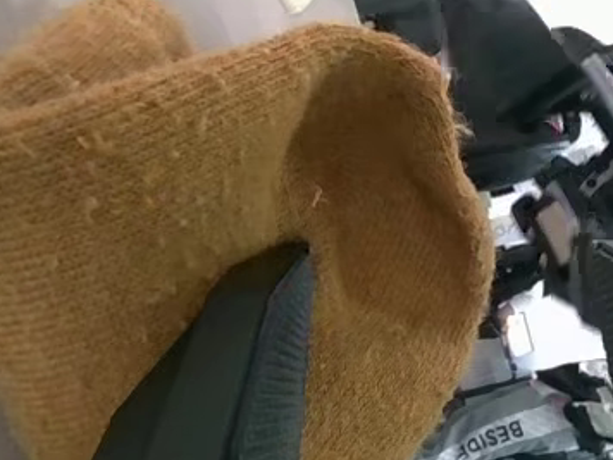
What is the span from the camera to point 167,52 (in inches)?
4.30

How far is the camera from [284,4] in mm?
316

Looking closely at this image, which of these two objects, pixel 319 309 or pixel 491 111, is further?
pixel 491 111

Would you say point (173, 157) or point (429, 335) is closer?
point (173, 157)

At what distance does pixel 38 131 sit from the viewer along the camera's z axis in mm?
73

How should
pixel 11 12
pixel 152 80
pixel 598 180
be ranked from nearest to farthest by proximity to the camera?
pixel 152 80, pixel 11 12, pixel 598 180

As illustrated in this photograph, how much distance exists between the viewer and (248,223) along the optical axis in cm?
9.3

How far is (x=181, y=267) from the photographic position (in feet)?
0.297

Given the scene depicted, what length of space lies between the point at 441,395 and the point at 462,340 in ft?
0.034

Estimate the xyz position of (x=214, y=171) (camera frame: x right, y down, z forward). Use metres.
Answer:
(-0.010, -0.007, 0.079)

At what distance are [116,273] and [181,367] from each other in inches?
0.64

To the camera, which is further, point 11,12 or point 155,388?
point 11,12

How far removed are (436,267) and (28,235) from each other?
0.062 metres

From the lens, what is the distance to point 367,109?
100 millimetres

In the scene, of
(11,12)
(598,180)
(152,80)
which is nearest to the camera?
(152,80)

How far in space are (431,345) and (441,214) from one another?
2.4cm

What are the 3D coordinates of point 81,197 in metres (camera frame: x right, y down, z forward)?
(-0.025, -0.004, 0.079)

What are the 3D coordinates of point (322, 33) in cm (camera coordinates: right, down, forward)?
(0.2, -2.6, 9.0)

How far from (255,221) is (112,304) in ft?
0.070

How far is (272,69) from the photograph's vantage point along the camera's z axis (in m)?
0.080

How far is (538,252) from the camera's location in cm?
22.2

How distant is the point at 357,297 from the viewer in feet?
0.374

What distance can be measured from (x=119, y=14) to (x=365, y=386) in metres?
0.070
